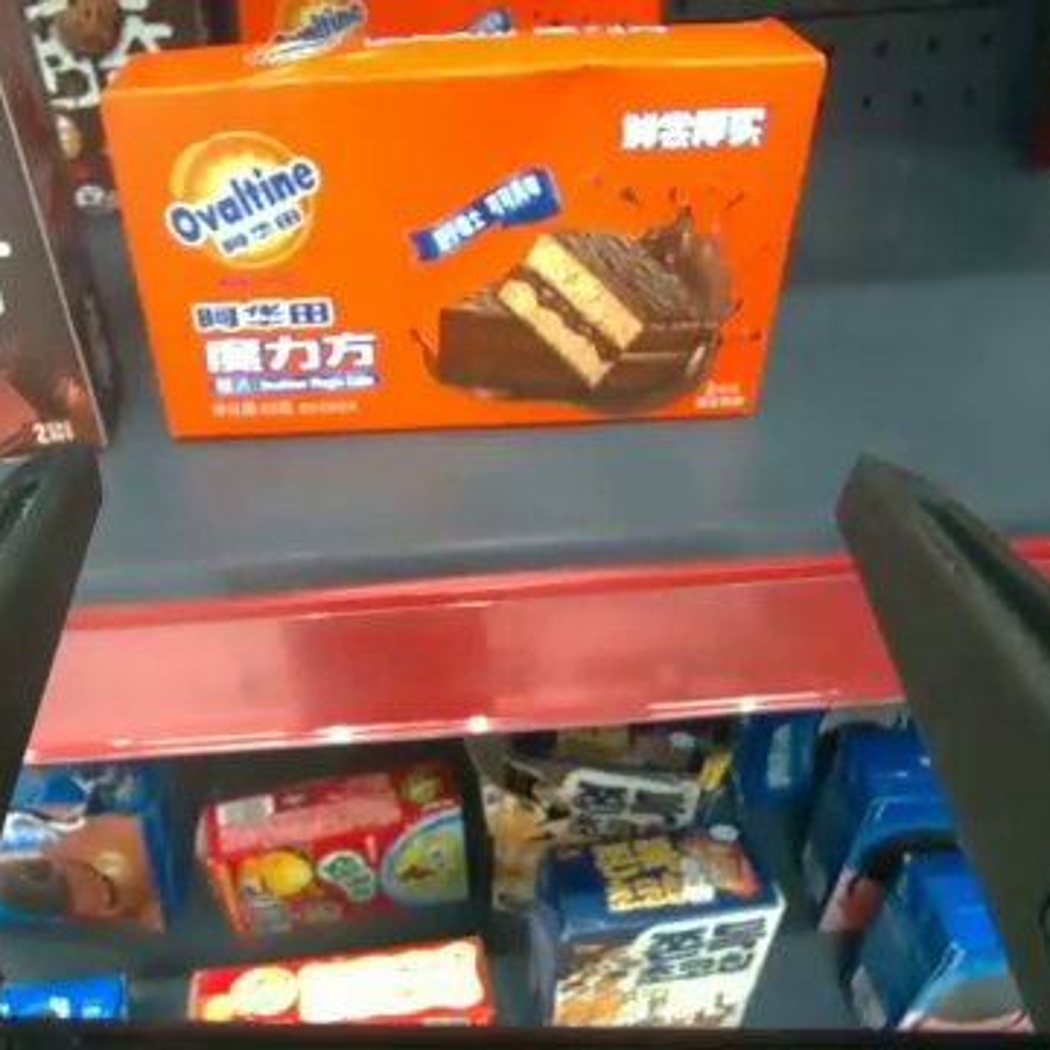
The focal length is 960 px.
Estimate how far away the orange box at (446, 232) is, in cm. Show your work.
Physical span ≈ 17.2 cm
Edge pixels: (132, 247), (791, 216)
Span in the image = sqrt((791 - 132)^2 + (247 - 216)^2) = 660 px
Distance from the camera = focal length * physical span / span in the image = 960 * 17.2 / 660 = 25.0 cm
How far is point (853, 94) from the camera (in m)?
0.458
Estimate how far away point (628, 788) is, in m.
0.495
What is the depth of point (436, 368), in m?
0.276
